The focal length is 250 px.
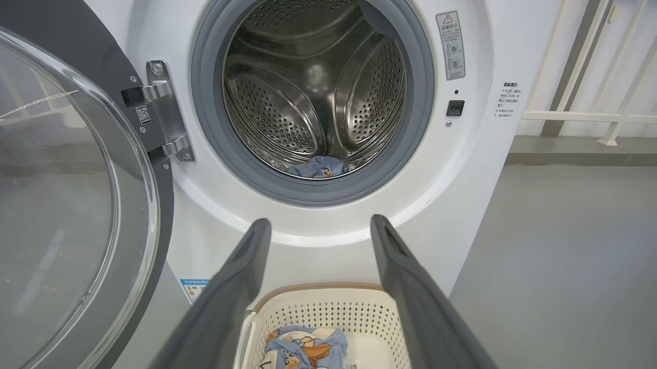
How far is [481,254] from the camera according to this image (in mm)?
691

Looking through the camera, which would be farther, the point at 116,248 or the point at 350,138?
the point at 350,138

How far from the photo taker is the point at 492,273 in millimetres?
634

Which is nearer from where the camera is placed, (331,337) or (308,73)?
(331,337)

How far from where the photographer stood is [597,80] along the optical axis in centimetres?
112.6

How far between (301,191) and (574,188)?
4.033 feet

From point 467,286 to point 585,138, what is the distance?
4.464 ft

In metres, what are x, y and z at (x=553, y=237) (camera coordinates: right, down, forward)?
(0.701, 0.179, 0.748)

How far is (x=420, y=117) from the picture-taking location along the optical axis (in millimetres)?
341

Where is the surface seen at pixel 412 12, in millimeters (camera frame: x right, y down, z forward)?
(96, -188, 276)

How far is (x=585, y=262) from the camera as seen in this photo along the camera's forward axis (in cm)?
65.6

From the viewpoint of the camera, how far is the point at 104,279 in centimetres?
23.0

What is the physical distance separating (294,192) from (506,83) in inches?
12.87

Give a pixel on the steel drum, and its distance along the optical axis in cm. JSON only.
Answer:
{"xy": [313, 87], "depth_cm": 64.2}

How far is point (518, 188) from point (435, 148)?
0.896 metres

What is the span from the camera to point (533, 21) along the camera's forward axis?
27.0 centimetres

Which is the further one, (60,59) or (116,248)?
(116,248)

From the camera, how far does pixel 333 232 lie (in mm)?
441

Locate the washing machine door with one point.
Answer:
(67,195)
